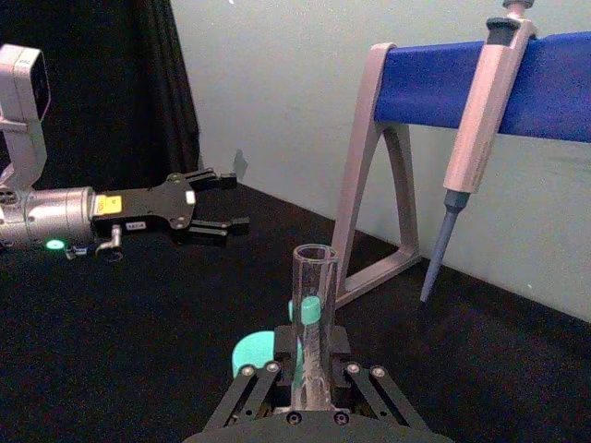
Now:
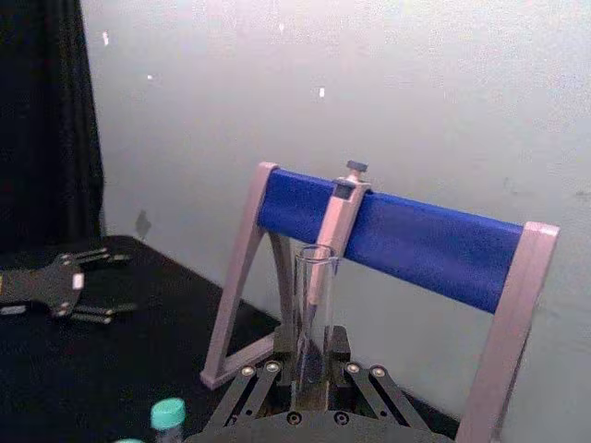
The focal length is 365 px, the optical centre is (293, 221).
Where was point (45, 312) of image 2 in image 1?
[164, 227]
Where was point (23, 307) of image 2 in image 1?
[143, 223]
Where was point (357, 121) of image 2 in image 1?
out of view
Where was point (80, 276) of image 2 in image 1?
[192, 193]
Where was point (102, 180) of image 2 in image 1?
[196, 128]
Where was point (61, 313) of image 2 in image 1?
[179, 226]
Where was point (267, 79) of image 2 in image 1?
out of view
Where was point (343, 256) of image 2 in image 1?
[498, 131]
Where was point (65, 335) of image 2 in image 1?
[183, 262]
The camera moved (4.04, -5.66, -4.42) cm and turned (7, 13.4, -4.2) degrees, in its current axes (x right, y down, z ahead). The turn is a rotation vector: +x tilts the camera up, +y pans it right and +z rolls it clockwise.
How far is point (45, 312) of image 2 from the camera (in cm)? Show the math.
Same point in image 1: (164, 227)
Lens distortion: small
Corrected for the turn = (164, 227) rotated by (-7, -13.4, 4.2) degrees = (54, 261)
Shift in y = 261 - 312 = -51 px
Pixels from centre = 261 - 221 = 40 px
Depth = (focal length × move down - pixels from centre × move ahead) / shift = (365 × (-5.66) - 40 × (-4.42)) / (-51) = (-2065.9 - (-176.8)) / (-51) = -1889.1 / (-51) = 37.0 cm
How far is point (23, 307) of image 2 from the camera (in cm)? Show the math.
Same point in image 1: (143, 223)
Lens distortion: small
Corrected for the turn = (143, 223) rotated by (-7, -13.4, 4.2) degrees = (27, 255)
Shift in y = 255 - 307 = -52 px
Pixels from centre = 255 - 221 = 34 px
Depth = (focal length × move down - pixels from centre × move ahead) / shift = (365 × (-5.66) - 34 × (-4.42)) / (-52) = (-2065.9 - (-150.28)) / (-52) = -1915.62 / (-52) = 36.8 cm
